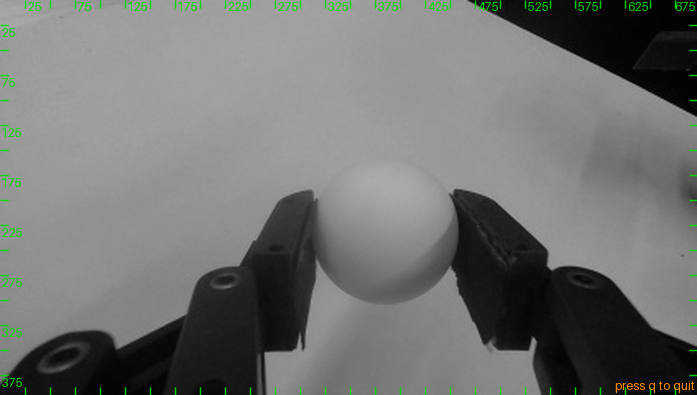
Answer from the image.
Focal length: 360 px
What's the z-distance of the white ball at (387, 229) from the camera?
Approximately 8.4 cm
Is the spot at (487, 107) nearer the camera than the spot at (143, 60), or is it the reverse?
The spot at (143, 60)
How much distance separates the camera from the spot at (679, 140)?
Approximately 35.8 cm
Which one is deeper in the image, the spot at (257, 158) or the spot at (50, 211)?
The spot at (257, 158)
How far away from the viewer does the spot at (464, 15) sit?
Approximately 42.7 cm
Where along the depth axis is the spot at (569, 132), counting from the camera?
Approximately 32.5 cm
